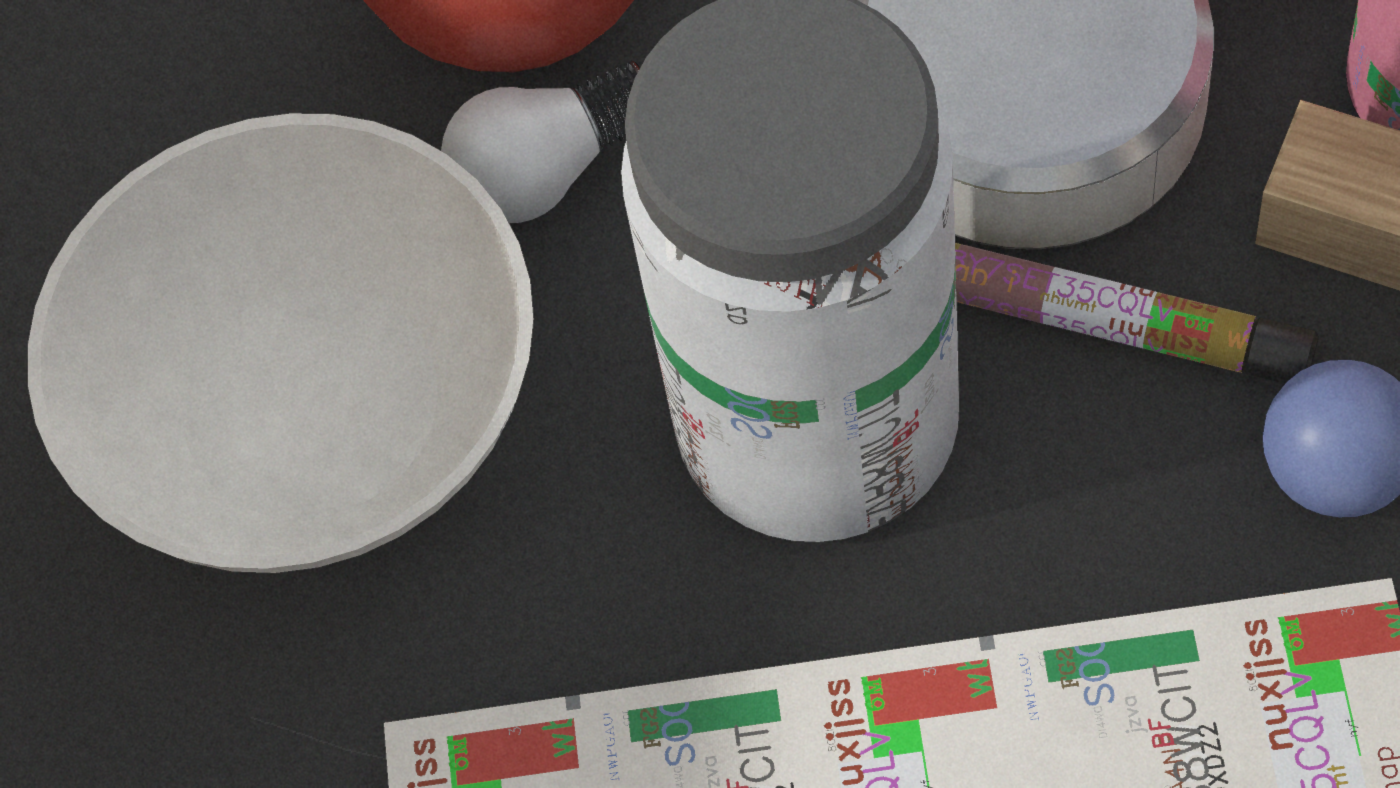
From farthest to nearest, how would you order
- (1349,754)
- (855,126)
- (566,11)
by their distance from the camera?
(566,11), (1349,754), (855,126)

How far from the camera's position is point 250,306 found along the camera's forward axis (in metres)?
0.74

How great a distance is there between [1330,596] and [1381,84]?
0.405 feet

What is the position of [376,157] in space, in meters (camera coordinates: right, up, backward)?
(-0.076, 0.055, -0.719)

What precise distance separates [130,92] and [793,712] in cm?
24.0

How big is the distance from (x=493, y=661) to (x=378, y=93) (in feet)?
0.51

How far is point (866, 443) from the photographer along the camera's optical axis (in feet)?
2.14

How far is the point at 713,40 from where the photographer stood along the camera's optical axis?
60.0cm

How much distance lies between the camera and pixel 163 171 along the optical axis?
2.348 feet

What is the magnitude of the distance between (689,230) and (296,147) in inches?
6.64

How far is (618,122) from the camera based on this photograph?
73.3cm

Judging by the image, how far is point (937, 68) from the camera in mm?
713

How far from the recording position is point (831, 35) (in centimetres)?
59.8

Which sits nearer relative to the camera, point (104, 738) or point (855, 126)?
point (855, 126)

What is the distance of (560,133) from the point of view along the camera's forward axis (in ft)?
2.38

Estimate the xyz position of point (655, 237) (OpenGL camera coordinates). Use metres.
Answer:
(-0.009, 0.031, -0.602)
